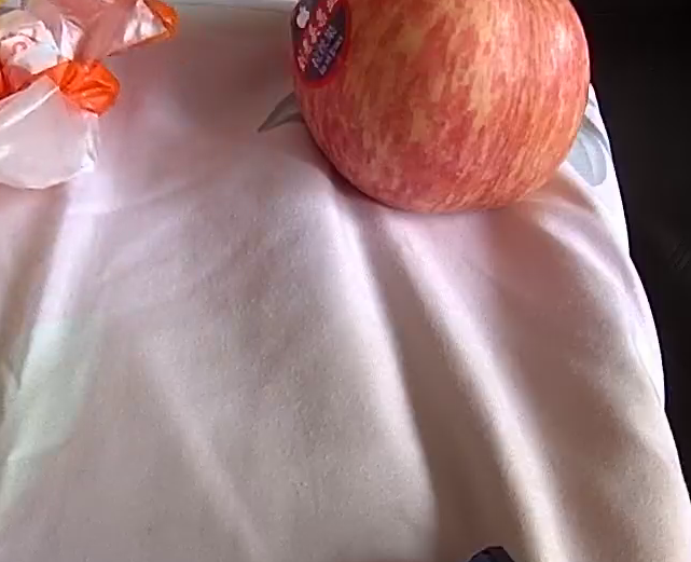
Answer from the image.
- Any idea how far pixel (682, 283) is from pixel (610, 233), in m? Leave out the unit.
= 0.354
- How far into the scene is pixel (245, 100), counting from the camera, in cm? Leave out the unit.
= 19.9
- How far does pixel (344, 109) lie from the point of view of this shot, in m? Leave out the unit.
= 0.159
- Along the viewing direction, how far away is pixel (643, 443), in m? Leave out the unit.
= 0.133
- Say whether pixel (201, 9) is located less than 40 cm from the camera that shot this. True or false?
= True.
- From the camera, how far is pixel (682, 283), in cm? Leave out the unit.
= 47.9
